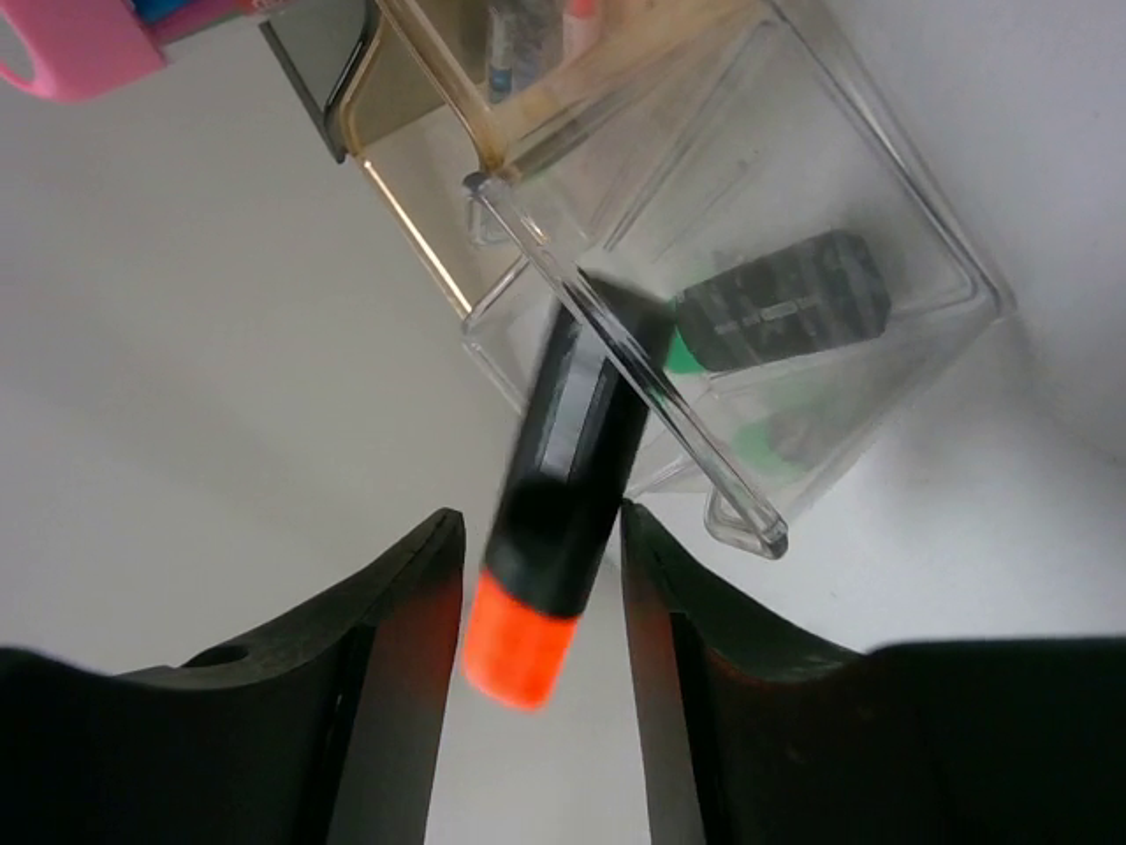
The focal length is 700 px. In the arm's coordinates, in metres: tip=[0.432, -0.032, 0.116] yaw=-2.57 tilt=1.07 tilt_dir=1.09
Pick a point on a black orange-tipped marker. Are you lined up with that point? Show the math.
Black orange-tipped marker: pixel (560, 483)
Going straight down, the gripper lands at: (542, 517)
Error right in the picture ≈ -0.002 m
Error up in the picture ≈ 0.014 m
Picture right, in the arm's axes = (cos(yaw), sin(yaw)) = (cos(-2.57), sin(-2.57)) = (-0.841, -0.541)
Picture up, in the arm's axes = (-sin(yaw), cos(yaw)) = (0.541, -0.841)
Move = error right × picture right + error up × picture up = -0.002 × (-0.841, -0.541) + 0.014 × (0.541, -0.841) = (0.009, -0.011) m
Target = tip + move = (0.432, -0.032) + (0.009, -0.011) = (0.441, -0.043) m
Length of the move = √(0.009² + (-0.011)²) = 0.014 m
Lined up (within 0.02 m)? 0.014 < 0.02, so yes
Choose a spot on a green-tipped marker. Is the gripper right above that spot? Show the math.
Green-tipped marker: pixel (775, 310)
Going straight down, the gripper lands at: (542, 517)
Error right in the picture ≈ -0.012 m, after correcting for the viewing angle (in raw pixels, the point is right of the landing spot)
Error up in the picture ≈ -0.007 m, after correcting for the viewing angle (in raw pixels, the point is above the landing spot)
Picture right, in the arm's axes = (cos(yaw), sin(yaw)) = (cos(-2.57), sin(-2.57)) = (-0.841, -0.541)
Picture up, in the arm's axes = (-sin(yaw), cos(yaw)) = (0.541, -0.841)
Move = error right × picture right + error up × picture up = -0.012 × (-0.841, -0.541) + (-0.007) × (0.541, -0.841) = (0.006, 0.012) m
Target = tip + move = (0.432, -0.032) + (0.006, 0.012) = (0.438, -0.020) m
Length of the move = √(0.006² + 0.012²) = 0.013 m
Lined up (within 0.02 m)? 0.013 < 0.02, so yes
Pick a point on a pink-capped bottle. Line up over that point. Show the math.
Pink-capped bottle: pixel (71, 44)
Going straight down, the gripper lands at: (542, 517)
Error right in the picture ≈ -0.178 m
Error up in the picture ≈ -0.005 m, after correcting for the viewing angle (in raw pixels, the point is above the landing spot)
Picture right, in the arm's axes = (cos(yaw), sin(yaw)) = (cos(-2.57), sin(-2.57)) = (-0.841, -0.541)
Picture up, in the arm's axes = (-sin(yaw), cos(yaw)) = (0.541, -0.841)
Move = error right × picture right + error up × picture up = -0.178 × (-0.841, -0.541) + (-0.005) × (0.541, -0.841) = (0.147, 0.101) m
Target = tip + move = (0.432, -0.032) + (0.147, 0.101) = (0.579, 0.069) m
Length of the move = √(0.147² + 0.101²) = 0.178 m
Already lined up (within 0.02 m)? 0.178 ≥ 0.02, so no
